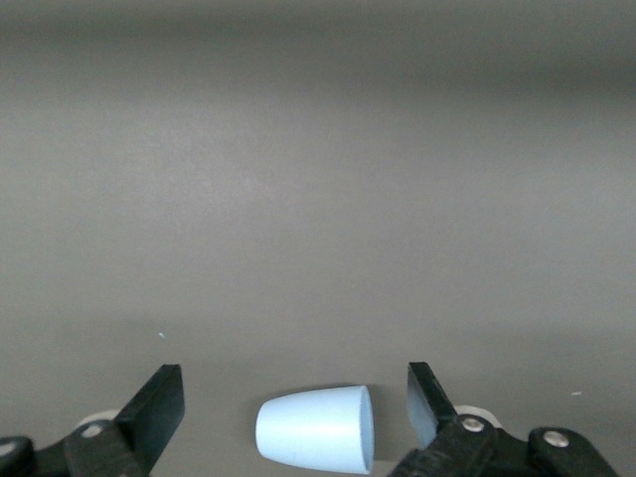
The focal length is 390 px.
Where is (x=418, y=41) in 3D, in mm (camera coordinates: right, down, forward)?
(103, -213, 404)

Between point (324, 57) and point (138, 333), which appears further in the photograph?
point (138, 333)

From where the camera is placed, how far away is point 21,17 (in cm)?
47.1

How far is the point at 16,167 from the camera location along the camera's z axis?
18.63 inches

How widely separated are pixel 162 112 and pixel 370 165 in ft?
0.816

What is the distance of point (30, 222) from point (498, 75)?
0.566 meters

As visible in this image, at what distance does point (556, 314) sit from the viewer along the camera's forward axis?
38.4 centimetres

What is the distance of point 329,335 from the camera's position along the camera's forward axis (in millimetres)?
418

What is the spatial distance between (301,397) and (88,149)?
0.380 meters

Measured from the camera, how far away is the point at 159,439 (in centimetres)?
13.0

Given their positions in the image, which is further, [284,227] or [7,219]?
[7,219]

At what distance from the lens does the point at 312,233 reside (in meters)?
0.420

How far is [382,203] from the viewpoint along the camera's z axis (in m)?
0.410

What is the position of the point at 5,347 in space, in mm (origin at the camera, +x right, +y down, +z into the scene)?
(-393, 130, 476)

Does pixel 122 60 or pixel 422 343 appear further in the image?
pixel 122 60

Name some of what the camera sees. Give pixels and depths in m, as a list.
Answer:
- light-blue cup (315, 427): 0.354 m

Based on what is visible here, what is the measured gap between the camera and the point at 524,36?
1.277 ft

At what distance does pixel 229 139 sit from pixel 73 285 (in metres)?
0.260
